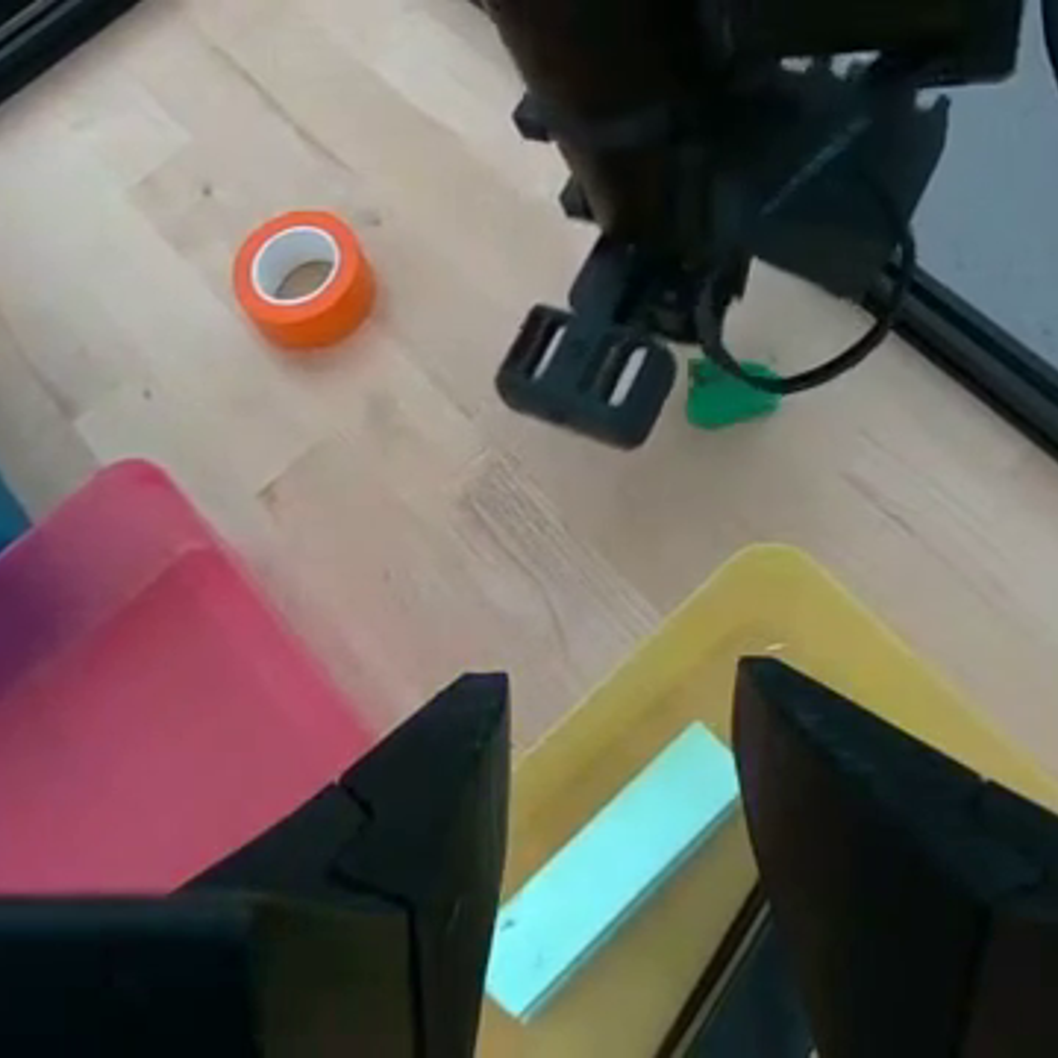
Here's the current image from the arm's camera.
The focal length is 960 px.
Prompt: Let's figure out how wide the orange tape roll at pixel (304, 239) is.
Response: 5.9 cm.

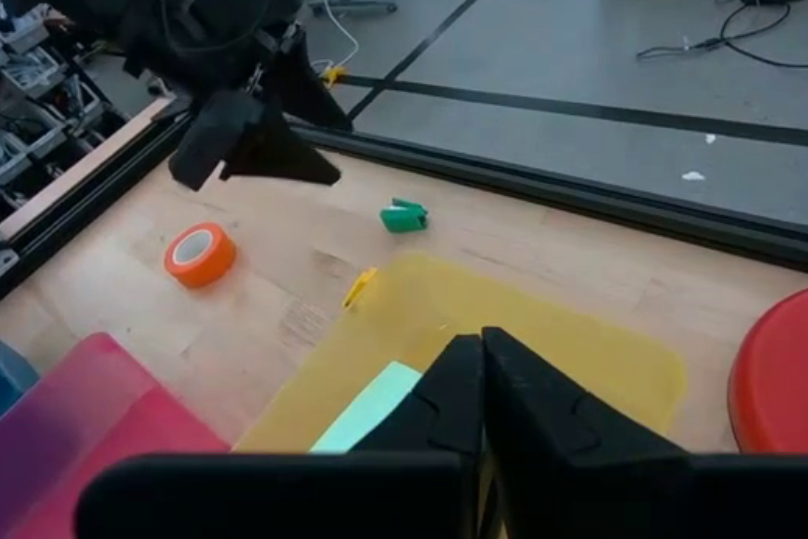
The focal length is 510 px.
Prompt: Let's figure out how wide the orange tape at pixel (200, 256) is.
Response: 5.8 cm.

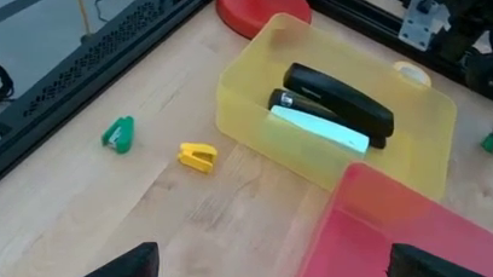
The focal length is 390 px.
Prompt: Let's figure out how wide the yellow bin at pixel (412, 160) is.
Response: 28.3 cm.

